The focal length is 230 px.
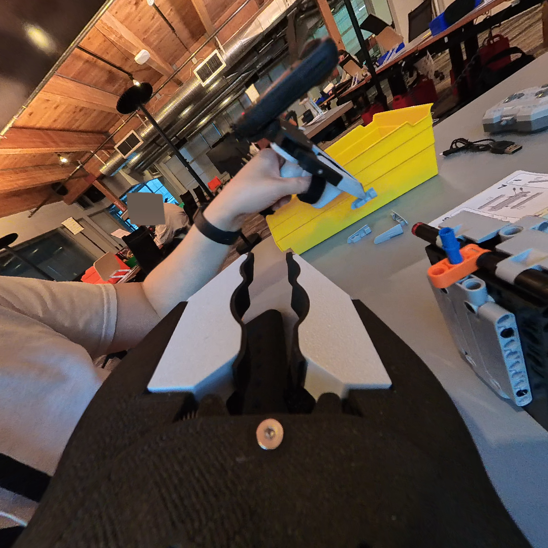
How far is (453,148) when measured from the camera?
0.381 meters

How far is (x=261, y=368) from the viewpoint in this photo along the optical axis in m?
0.251

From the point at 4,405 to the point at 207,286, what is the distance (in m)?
0.262

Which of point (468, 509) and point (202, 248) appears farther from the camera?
point (202, 248)

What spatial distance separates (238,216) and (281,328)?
0.160 m

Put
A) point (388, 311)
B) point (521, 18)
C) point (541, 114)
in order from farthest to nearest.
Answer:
point (521, 18) → point (541, 114) → point (388, 311)

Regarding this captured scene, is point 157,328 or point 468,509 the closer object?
point 468,509

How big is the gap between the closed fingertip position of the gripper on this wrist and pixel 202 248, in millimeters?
197

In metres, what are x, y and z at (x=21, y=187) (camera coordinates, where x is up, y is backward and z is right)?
(1.771, -4.715, -5.177)

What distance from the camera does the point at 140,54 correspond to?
3.706 meters

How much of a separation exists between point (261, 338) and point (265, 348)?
20mm

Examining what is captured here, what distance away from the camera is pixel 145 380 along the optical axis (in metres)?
0.065

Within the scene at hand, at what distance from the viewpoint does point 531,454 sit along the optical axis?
0.394 ft

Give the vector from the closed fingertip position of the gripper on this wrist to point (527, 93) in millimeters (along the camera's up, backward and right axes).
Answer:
(234, -162, 350)

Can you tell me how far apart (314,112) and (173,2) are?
174.22 inches

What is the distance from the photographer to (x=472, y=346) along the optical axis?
125 millimetres

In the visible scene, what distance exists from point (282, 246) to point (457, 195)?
0.264 m

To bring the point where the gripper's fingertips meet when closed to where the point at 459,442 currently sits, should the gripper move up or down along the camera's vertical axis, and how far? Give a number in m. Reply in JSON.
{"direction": "down", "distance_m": 0.051}

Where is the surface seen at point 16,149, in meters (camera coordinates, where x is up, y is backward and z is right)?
(2.007, -3.712, -4.159)

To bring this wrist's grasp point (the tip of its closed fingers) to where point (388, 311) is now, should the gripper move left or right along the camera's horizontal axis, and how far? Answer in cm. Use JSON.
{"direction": "right", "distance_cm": 11.9}

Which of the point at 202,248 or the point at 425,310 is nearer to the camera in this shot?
the point at 425,310

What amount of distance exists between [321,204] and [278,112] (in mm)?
125

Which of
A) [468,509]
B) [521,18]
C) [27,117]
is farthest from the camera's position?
[27,117]

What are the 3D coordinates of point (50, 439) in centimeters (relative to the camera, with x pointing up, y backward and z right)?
(-15.5, -21.5, -20.9)

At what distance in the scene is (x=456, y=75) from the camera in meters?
2.336

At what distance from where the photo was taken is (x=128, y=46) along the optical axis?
347.5 cm

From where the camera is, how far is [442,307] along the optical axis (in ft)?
0.426
